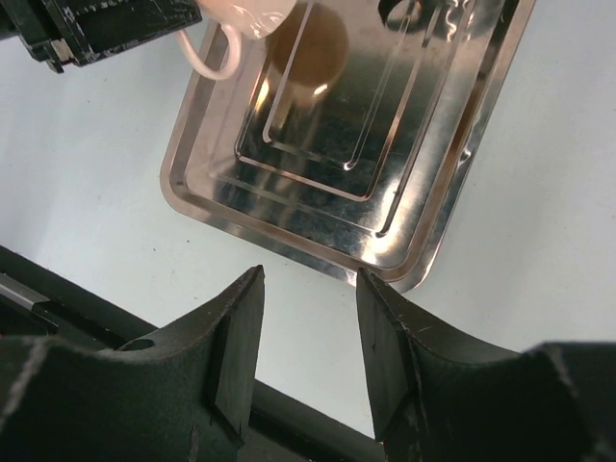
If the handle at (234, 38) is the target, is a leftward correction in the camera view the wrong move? no
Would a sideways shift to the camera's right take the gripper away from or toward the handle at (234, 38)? away from
